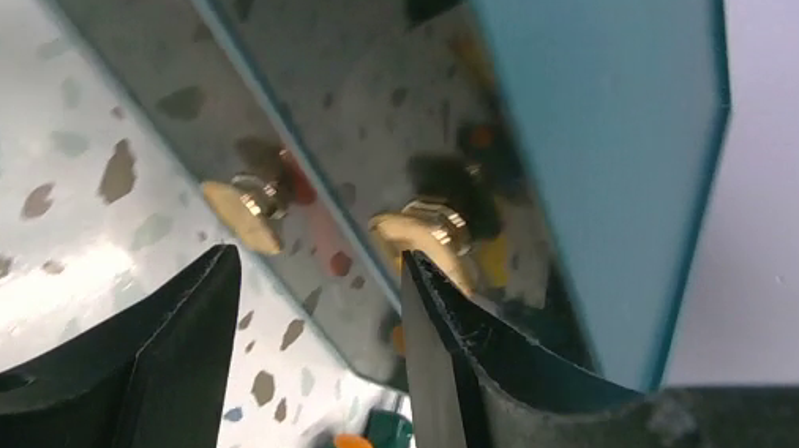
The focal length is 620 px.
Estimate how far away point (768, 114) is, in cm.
67.1
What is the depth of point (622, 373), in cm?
22.8
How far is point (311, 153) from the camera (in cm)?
19.5
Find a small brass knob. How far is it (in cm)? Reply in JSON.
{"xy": [428, 227], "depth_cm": 17.1}
